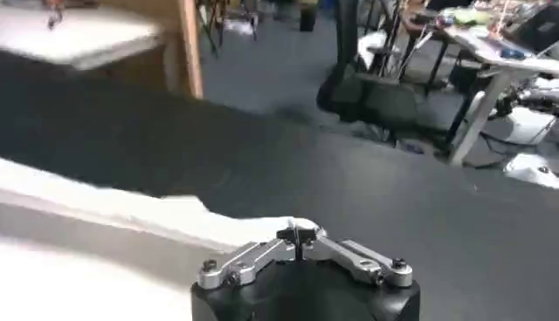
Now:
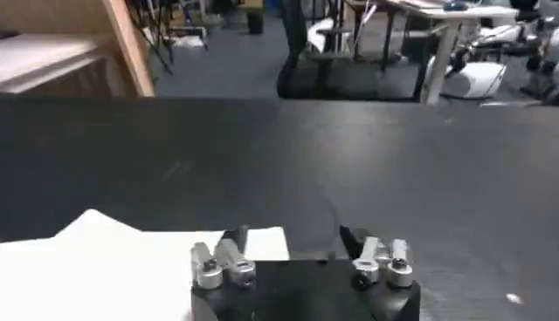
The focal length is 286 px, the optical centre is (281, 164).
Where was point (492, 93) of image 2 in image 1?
[535, 143]
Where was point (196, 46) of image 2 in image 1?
[245, 33]
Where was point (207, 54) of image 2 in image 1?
[255, 44]
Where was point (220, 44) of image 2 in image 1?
[270, 36]
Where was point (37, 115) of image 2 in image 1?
[109, 100]
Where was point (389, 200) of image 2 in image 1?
[400, 257]
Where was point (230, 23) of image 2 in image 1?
[282, 16]
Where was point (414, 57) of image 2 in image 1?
[460, 87]
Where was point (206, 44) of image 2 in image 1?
[256, 33]
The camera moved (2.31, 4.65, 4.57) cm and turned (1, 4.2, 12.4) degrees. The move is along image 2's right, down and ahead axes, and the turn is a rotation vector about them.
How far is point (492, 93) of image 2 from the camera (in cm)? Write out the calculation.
Match in image 1: (535, 143)
Lens distortion: small
Corrected for the turn = (535, 143) rotated by (-1, -4.2, -12.4) degrees = (490, 100)
Parallax in y = 100 - 93 = 7 px, too small to triangulate
Estimated depth ≈ 236.4 cm
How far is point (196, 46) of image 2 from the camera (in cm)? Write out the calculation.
Match in image 1: (245, 33)
Lens distortion: small
Corrected for the turn = (245, 33) rotated by (-1, -4.2, -12.4) degrees = (197, 50)
Parallax in y = 50 - 46 = 4 px, too small to triangulate
Estimated depth ≈ 435.1 cm
